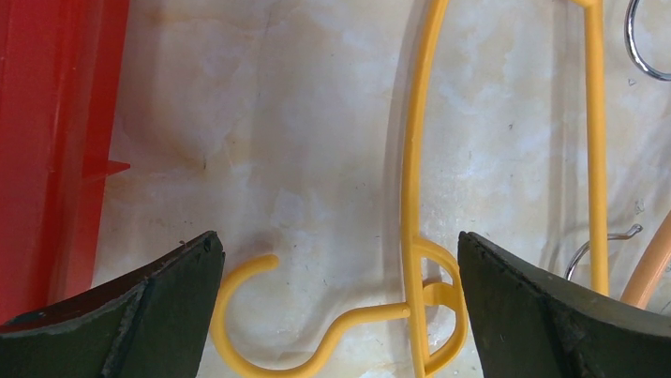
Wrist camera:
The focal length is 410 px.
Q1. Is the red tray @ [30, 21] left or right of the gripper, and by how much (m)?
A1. Maybe 0.066 m left.

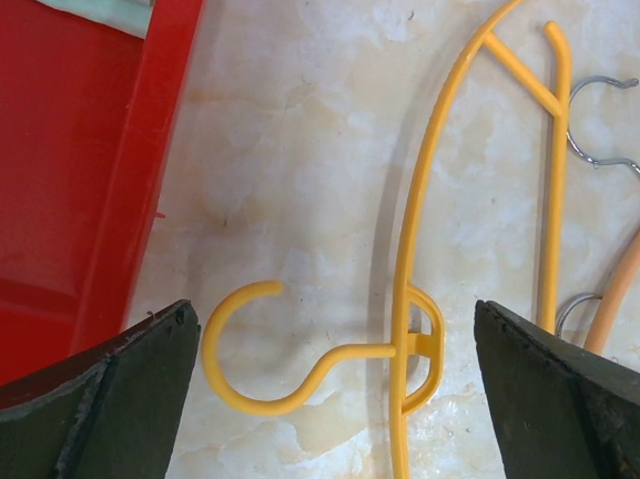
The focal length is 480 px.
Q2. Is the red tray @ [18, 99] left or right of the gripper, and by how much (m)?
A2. Maybe 0.140 m left.

